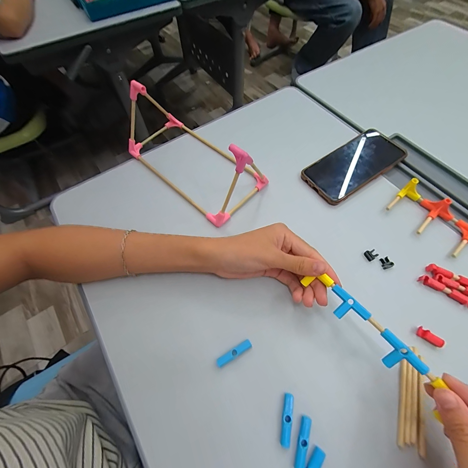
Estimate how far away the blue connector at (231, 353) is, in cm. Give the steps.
Edges: (216, 365), (250, 342)
Real span ≈ 4.5 cm
Span in pixels = √((250 - 216)² + (365 - 342)²) = 41 px
Focal length ≈ 240 px
Distance from the camera = focal length · real span / span in pixels = 240 · 4.5 / 41 = 26.3 cm
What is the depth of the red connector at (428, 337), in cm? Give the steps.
Edges: (416, 329), (444, 345)
Real span ≈ 3.5 cm
Span in pixels = √((444 - 416)² + (345 - 329)²) = 32 px
Distance from the camera = focal length · real span / span in pixels = 240 · 3.5 / 32 = 26.2 cm
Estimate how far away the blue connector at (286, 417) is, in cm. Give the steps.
Edges: (289, 393), (285, 448)
Real span ≈ 5.4 cm
Span in pixels = √((289 - 285)² + (448 - 393)²) = 55 px
Distance from the camera = focal length · real span / span in pixels = 240 · 5.4 / 55 = 23.6 cm
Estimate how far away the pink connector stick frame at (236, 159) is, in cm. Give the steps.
Edges: (130, 81), (260, 190)
Real span ≈ 25.2 cm
Span in pixels = √((260 - 130)² + (190 - 81)²) = 170 px
Distance from the camera = focal length · real span / span in pixels = 240 · 25.2 / 170 = 35.6 cm
